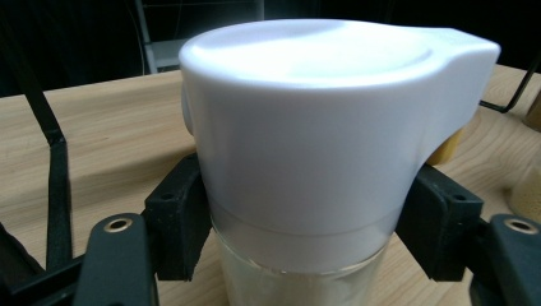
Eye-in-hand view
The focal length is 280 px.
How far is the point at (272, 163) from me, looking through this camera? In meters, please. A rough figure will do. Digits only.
0.05
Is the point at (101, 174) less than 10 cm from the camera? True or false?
False.
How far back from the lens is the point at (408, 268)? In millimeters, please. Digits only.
161
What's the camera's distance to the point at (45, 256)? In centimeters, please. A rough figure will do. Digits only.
16
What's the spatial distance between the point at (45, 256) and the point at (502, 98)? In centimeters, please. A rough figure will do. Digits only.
51
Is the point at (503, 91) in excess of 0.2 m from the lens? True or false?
True.
